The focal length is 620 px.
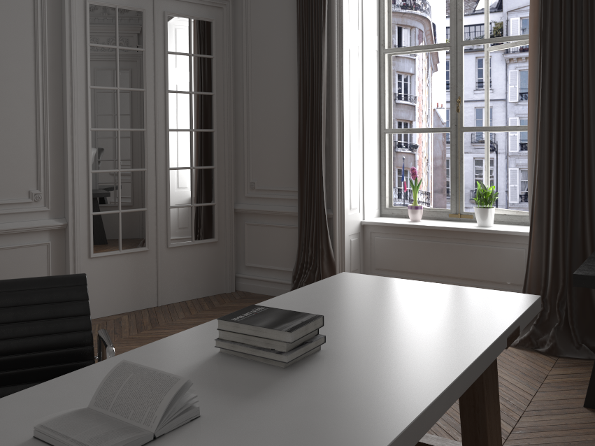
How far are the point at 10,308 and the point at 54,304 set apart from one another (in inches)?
5.4

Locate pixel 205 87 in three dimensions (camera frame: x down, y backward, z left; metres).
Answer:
(-1.22, -5.44, 0.83)

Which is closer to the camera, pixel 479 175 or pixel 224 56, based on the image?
pixel 224 56

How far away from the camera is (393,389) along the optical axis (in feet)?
5.31

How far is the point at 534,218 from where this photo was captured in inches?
171

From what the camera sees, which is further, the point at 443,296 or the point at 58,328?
the point at 443,296

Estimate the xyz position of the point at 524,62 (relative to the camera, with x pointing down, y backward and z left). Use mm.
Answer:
(-2008, -7662, -2838)

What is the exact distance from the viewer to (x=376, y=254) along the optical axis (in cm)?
551

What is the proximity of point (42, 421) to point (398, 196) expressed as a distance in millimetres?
7468

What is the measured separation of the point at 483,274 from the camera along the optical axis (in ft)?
16.5

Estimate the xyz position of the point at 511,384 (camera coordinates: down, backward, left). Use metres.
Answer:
(0.90, -3.64, -1.20)

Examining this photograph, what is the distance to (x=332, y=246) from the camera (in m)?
5.32

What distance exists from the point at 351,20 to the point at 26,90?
268cm

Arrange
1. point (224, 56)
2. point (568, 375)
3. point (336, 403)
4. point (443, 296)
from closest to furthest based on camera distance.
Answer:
point (336, 403) < point (443, 296) < point (568, 375) < point (224, 56)

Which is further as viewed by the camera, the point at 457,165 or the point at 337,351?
the point at 457,165

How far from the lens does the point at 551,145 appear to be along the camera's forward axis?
4.16 metres

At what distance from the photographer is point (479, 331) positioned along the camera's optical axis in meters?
2.10

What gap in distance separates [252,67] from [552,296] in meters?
3.14

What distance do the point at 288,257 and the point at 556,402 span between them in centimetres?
269

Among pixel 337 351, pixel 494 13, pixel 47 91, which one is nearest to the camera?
pixel 337 351

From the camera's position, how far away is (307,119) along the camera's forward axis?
5226 millimetres

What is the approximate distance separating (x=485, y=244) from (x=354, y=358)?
3426 millimetres

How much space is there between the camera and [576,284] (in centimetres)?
298
